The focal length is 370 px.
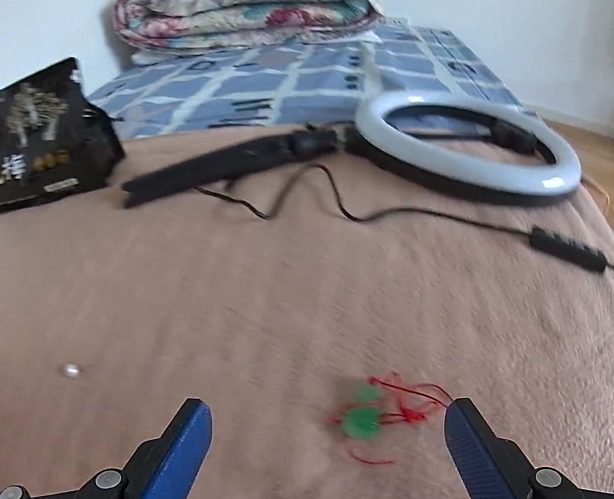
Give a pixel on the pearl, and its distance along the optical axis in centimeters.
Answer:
[71, 369], 19.3 centimeters

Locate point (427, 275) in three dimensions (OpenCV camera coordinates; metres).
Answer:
(0.078, 0.016, 0.233)

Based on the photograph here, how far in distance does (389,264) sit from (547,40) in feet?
4.767

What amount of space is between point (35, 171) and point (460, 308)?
0.445 m

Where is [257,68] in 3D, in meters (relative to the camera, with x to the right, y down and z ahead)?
(-0.105, -0.378, 0.703)

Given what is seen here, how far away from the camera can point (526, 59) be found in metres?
1.134

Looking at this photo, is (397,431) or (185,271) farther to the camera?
(185,271)

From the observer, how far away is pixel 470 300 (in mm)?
214

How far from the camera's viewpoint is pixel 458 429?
0.092 metres

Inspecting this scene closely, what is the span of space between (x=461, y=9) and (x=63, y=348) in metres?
1.479

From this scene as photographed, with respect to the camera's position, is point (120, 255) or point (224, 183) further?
point (224, 183)

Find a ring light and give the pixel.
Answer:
(469, 144)

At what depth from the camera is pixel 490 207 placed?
28.5 centimetres

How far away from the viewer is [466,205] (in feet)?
0.938

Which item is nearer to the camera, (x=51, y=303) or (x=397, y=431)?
(x=397, y=431)

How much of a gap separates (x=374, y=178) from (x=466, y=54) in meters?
0.760

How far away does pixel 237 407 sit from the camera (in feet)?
0.572

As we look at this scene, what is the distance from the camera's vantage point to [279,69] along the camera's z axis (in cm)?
68.1

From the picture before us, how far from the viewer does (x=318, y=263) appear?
0.248 m
